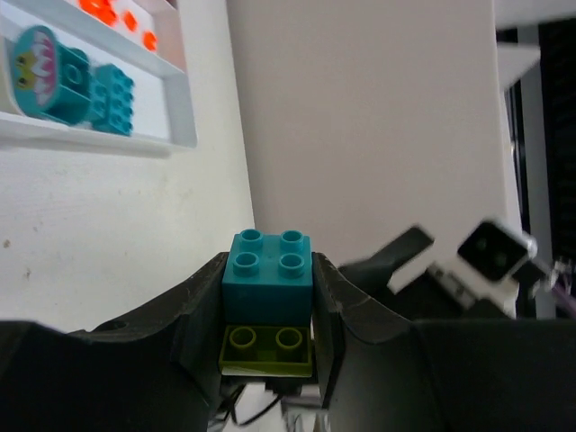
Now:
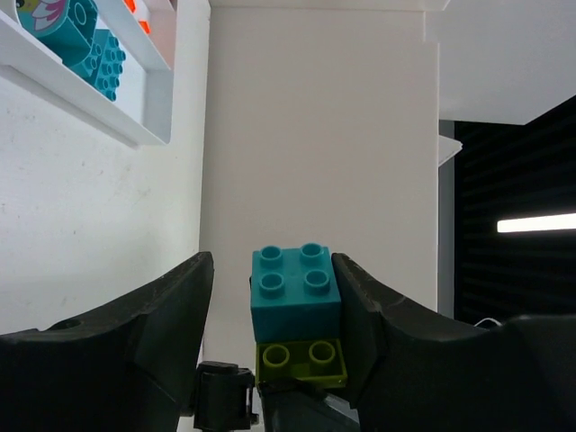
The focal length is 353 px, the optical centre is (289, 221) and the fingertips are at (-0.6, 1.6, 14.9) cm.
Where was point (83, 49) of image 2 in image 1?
[85, 105]
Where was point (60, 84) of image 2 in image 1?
[76, 138]
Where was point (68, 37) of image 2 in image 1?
[70, 99]
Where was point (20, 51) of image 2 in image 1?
[32, 130]
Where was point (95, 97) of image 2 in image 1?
[111, 139]
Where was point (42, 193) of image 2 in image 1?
[88, 231]
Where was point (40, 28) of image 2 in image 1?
[43, 102]
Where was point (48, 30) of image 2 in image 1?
[49, 102]
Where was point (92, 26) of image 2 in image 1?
[88, 78]
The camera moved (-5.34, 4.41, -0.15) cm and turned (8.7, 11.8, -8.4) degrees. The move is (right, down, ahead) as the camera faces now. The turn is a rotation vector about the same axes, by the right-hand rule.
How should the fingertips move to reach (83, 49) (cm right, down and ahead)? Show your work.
Same point in image 1: (85, 105)
Lens distortion: small
Without the rotation = (85, 105) rotated by (-8.7, -11.8, 8.4) degrees = (6, 113)
Disparity in x = 6 - 83 = -77 px
Pixels from centre = 6 - 289 = -283 px
Depth = (focal length * move right - pixels from centre * move ahead) / disparity = (353 * (-5.34) - (-283) * (-0.15)) / (-77) = (-1885.02 - 42.45) / (-77) = -1927.47 / (-77) = 25.0 cm
Right of the camera: about -14.8 cm
Down from the camera: about -12.3 cm
From the fingertips = (right, down, depth) - fingertips = (-14.8, -12.3, 25.0) - (-0.6, 1.6, 14.9) = (-14.2, -13.9, 10.1) cm
Would the fingertips close on that exact spot? no
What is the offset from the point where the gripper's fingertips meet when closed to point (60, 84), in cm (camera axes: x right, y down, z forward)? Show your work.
Same point in image 1: (76, 138)
Lens distortion: small
Without the rotation = (76, 138) rotated by (-8.7, -11.8, 8.4) degrees = (-15, 145)
Disparity in x = -15 - 60 = -75 px
Pixels from centre = -15 - 289 = -304 px
Depth = (focal length * move right - pixels from centre * move ahead) / disparity = (353 * (-5.34) - (-304) * (-0.15)) / (-75) = (-1885.02 - 45.6) / (-75) = -1930.62 / (-75) = 25.7 cm
Right of the camera: about -17.0 cm
Down from the camera: about -10.1 cm
From the fingertips = (right, down, depth) - fingertips = (-17.0, -10.1, 25.7) - (-0.6, 1.6, 14.9) = (-16.4, -11.7, 10.8) cm
Would the fingertips close on that exact spot? no
